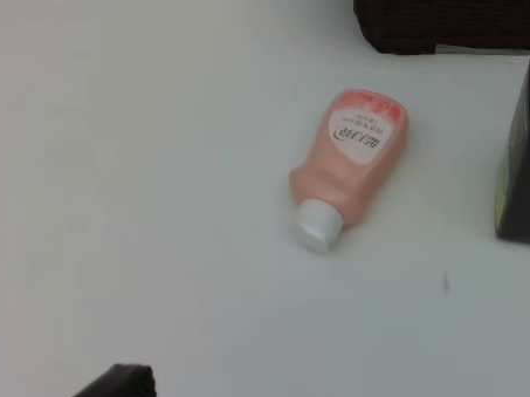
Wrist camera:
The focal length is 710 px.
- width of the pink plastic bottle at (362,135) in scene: 4.8 cm
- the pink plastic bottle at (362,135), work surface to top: 3.1 cm
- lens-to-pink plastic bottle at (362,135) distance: 44.1 cm
